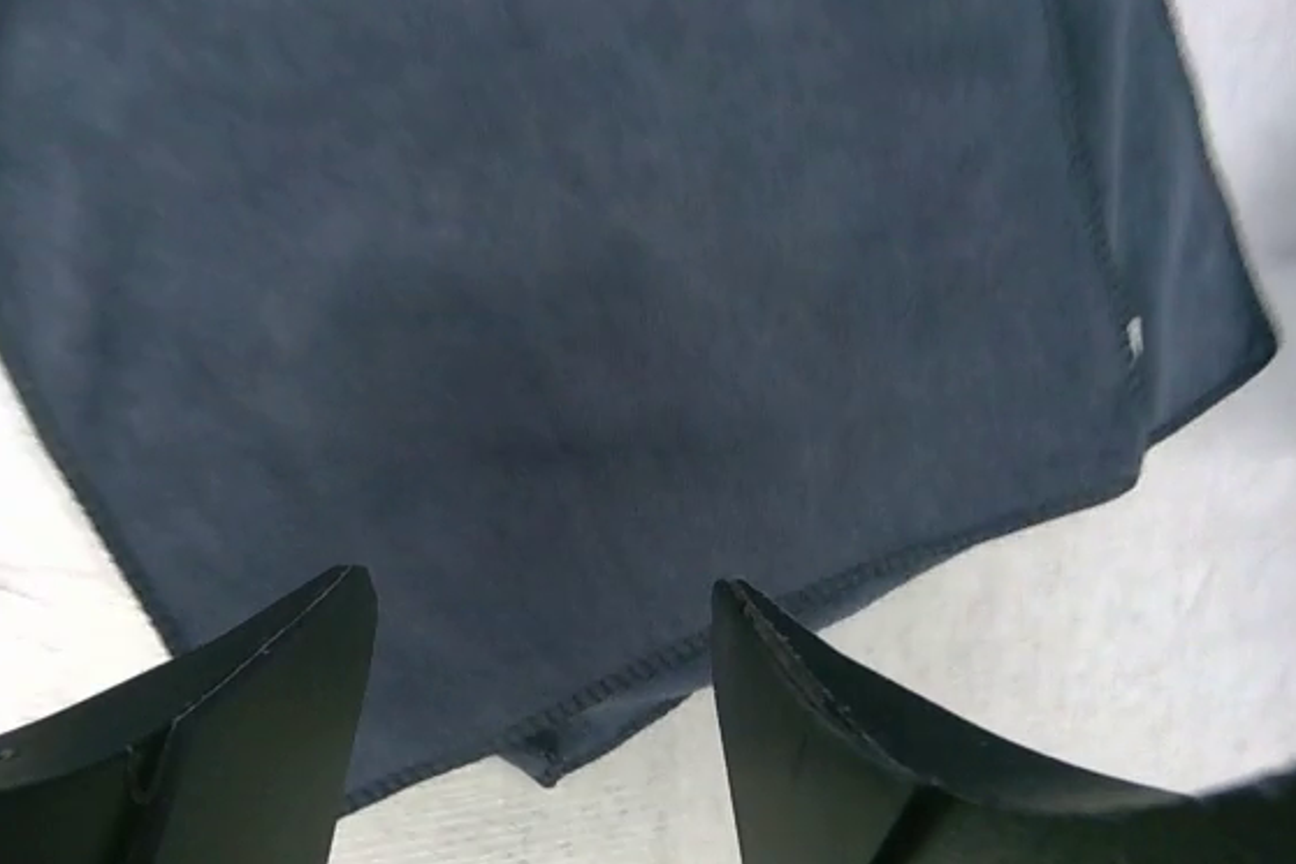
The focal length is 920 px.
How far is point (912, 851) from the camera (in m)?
0.061
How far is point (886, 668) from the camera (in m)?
0.293
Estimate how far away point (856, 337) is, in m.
0.260
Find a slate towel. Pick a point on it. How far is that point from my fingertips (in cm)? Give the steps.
Where the fingertips would meet: at (537, 595), depth: about 14.9 cm
Slate towel: at (550, 272), depth: about 23.8 cm
Ahead = object depth - fingertip depth = 23.8 - 14.9 = 8.9 cm
Right of the fingertips: about 0.0 cm
Down from the fingertips: about -7.4 cm
Distance = sqrt(ahead^2 + right^2 + down^2) = sqrt(8.9^2 + 0.0^2 + (-7.4)^2) = 11.6 cm
